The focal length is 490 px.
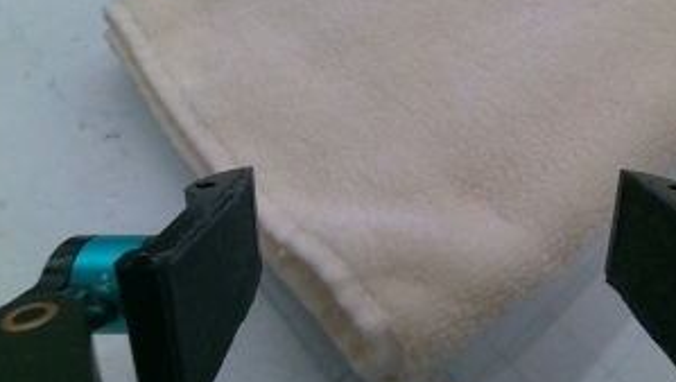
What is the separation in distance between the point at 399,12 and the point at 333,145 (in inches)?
2.67

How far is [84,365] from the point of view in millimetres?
59

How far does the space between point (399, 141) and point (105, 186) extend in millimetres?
104

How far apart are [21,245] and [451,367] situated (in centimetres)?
14.0

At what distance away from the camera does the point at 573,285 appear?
0.145m

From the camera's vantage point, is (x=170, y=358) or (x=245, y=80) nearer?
(x=170, y=358)

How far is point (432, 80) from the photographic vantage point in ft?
0.538

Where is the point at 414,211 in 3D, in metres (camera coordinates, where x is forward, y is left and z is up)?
(0.132, -0.021, -0.005)

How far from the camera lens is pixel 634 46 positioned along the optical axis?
6.47 inches

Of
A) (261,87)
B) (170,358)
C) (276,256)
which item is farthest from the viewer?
(261,87)

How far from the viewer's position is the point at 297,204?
13.6 centimetres

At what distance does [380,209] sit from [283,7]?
98 mm

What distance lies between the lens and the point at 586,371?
13.1cm

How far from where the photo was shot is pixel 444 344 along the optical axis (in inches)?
4.36

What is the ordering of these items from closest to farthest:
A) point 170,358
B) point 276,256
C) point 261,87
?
point 170,358, point 276,256, point 261,87

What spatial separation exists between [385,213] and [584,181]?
0.191 ft

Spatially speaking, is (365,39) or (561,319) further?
(365,39)

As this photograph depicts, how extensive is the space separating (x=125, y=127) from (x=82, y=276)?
126 mm

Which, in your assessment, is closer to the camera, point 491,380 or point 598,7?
point 491,380

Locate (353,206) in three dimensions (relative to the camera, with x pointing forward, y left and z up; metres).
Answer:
(0.135, -0.005, -0.004)

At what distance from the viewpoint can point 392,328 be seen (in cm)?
10.7

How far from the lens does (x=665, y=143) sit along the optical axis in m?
0.143

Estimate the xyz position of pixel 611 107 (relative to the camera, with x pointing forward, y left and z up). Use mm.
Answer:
(149, -88, 27)
